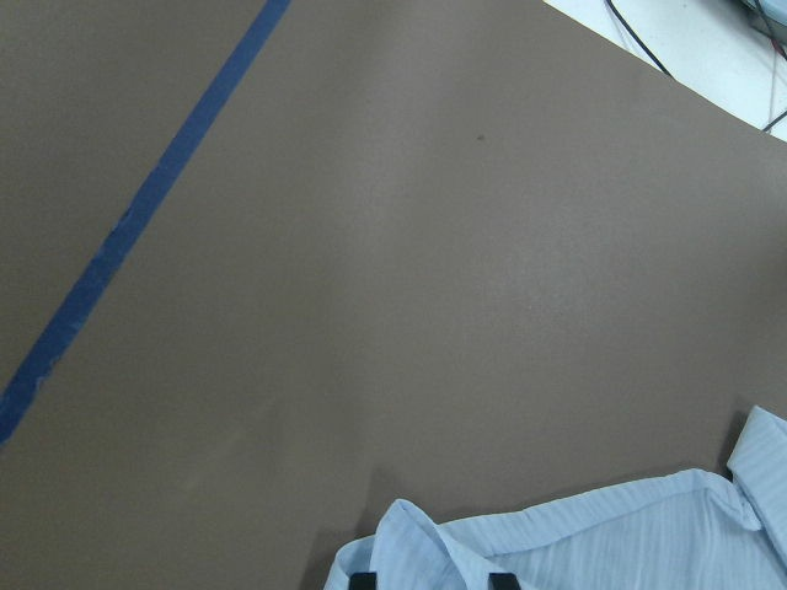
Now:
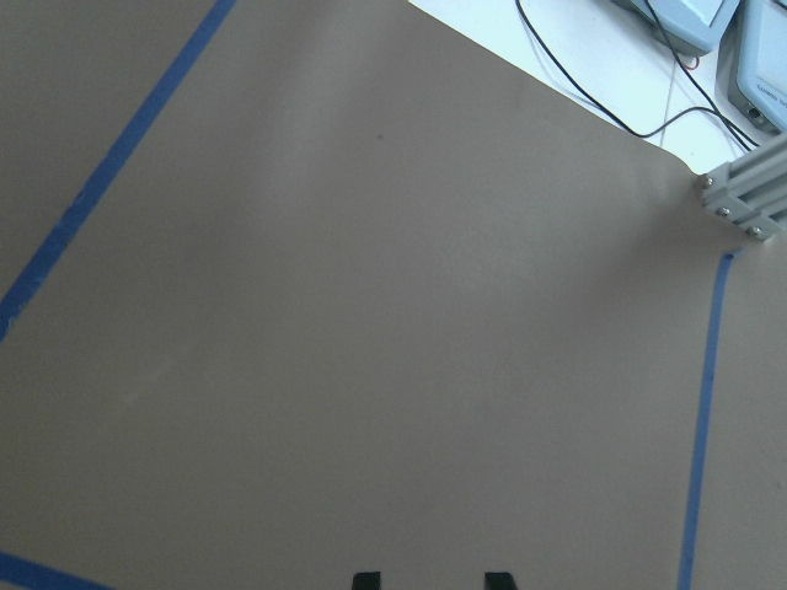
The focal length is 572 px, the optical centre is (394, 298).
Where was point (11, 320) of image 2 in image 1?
[39, 379]
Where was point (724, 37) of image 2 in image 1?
out of view
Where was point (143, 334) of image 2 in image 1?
[206, 394]
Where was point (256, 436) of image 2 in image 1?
[350, 527]
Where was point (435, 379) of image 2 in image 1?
[566, 441]
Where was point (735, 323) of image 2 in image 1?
out of view
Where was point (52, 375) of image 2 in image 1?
[91, 452]
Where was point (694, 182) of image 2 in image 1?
out of view
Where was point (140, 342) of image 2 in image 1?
[203, 404]
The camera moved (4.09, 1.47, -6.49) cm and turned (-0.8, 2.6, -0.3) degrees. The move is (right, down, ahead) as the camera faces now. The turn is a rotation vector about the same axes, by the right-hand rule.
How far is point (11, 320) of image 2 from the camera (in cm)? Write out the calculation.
In image 1: (39, 379)
Lens distortion: small
Without the rotation = (39, 379) rotated by (0.8, -2.6, 0.3) degrees = (2, 371)
Shift in y = 371 − 320 = 51 px
Pixels from centre = 371 − 298 = 73 px
Depth = (focal length × move down − pixels from centre × move ahead) / shift = (572 × 1.47 − 73 × (-6.49)) / 51 = (840.84 − (-473.77)) / 51 = 1314.61 / 51 = 25.8 cm
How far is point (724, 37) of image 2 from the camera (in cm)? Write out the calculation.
In image 1: out of view, so can't triangulate
Depth by eye ≈ 71.6 cm
